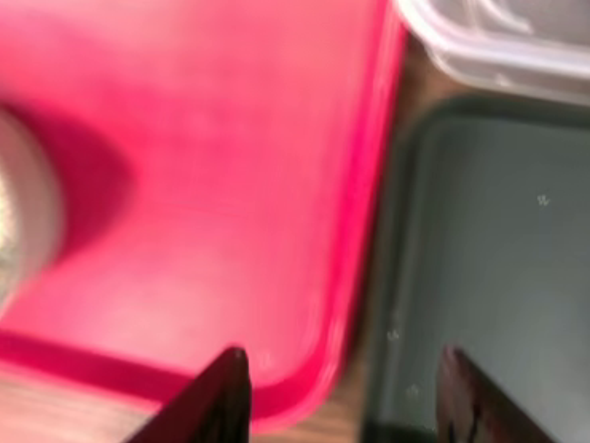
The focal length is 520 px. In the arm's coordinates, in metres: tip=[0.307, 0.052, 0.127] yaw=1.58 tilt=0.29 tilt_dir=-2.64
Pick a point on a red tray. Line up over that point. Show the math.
Red tray: pixel (173, 21)
Where the gripper would land: (388, 206)
Error right in the image ≈ -0.097 m
Error up in the image ≈ 0.080 m
Image right, in the arm's axes = (cos(yaw), sin(yaw)) = (cos(1.58), sin(1.58)) = (-0.009, 1.000)
Image up, in the arm's axes = (-sin(yaw), cos(yaw)) = (-1.000, -0.009)
Move = error right × image right + error up × image up = -0.097 × (-0.009, 1.000) + 0.080 × (-1.000, -0.009) = (-0.079, -0.098) m
New position = tip + move = (0.307, 0.052) + (-0.079, -0.098) = (0.228, -0.046) m
Length of the move = √((-0.079)² + (-0.098)²) = 0.126 m
Already lined up (within 0.02 m)? 0.126 ≥ 0.02, so no
